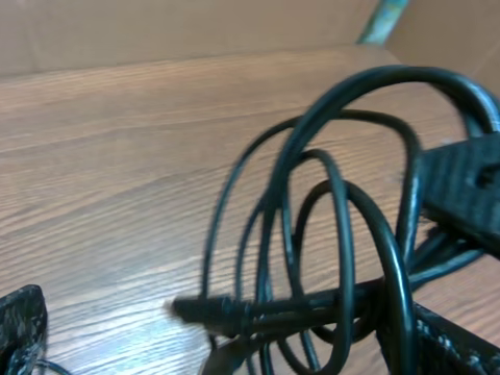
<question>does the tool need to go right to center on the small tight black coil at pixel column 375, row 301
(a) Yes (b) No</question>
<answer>a</answer>
